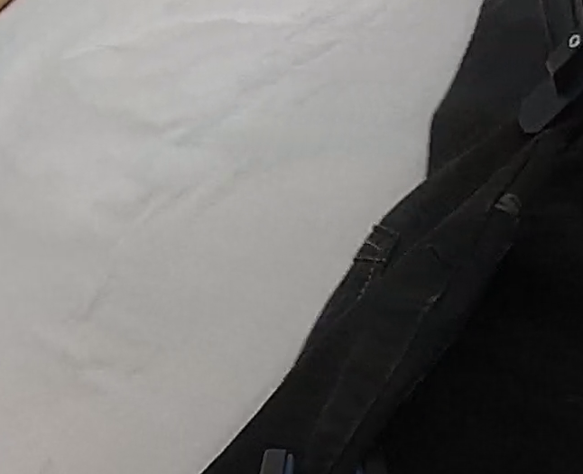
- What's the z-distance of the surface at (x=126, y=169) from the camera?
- 43.3cm
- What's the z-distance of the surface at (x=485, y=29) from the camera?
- 33.8cm
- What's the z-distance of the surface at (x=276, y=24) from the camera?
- 48.1cm
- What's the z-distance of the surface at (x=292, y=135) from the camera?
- 38.5cm
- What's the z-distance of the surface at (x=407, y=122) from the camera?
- 35.5cm
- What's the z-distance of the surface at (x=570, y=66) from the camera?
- 19.0cm
